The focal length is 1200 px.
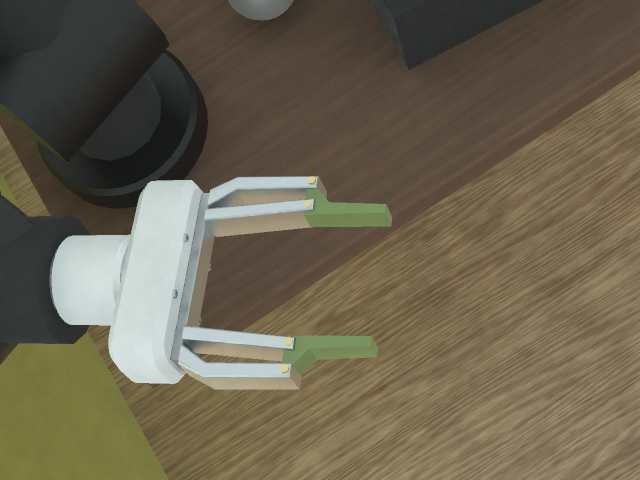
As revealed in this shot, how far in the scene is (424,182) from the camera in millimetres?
861

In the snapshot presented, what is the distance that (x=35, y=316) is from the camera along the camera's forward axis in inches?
26.07

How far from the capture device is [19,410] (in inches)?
45.46

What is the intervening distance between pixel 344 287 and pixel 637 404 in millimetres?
402

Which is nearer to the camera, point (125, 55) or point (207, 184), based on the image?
point (125, 55)

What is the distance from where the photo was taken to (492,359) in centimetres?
151.9

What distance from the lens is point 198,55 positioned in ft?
3.054

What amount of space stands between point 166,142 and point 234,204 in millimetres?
202

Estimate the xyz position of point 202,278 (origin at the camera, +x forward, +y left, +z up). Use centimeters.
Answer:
(66.9, 6.6, -2.2)

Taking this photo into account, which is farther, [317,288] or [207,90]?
[317,288]

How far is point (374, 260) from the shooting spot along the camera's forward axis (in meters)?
1.591

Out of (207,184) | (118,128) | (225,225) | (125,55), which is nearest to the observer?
(225,225)

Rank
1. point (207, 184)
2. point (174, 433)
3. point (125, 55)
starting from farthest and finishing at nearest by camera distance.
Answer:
point (174, 433) → point (207, 184) → point (125, 55)

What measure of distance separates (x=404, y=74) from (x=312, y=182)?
0.832 ft

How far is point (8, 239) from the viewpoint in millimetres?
669

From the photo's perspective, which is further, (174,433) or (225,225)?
(174,433)

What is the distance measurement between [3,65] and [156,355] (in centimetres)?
23.6

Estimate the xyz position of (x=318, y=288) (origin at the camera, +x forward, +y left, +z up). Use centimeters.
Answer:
(159.4, 0.2, -6.5)

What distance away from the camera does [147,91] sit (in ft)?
2.806

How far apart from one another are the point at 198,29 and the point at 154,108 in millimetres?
101

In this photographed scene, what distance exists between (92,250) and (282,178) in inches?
4.46

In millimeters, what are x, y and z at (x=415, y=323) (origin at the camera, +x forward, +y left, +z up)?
(1553, -124, -108)

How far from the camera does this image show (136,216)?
0.672 m
